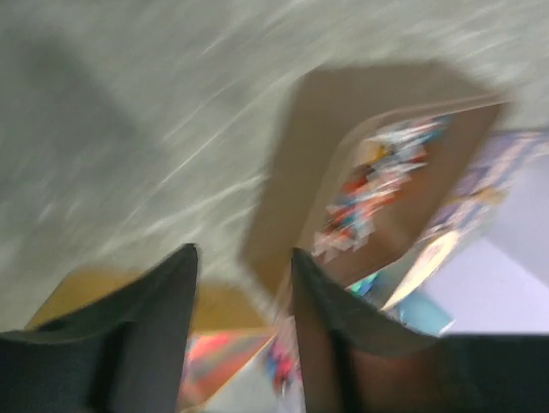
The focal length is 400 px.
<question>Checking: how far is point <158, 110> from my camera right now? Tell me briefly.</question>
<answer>I'd estimate 0.192 m.</answer>
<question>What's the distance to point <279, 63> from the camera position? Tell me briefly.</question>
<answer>Close to 0.220 m.</answer>
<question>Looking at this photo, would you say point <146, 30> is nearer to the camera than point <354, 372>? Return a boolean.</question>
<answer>false</answer>
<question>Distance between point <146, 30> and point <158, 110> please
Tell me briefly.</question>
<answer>The distance is about 0.039 m.</answer>
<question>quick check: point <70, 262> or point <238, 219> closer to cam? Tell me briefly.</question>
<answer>The nearer one is point <70, 262>.</answer>
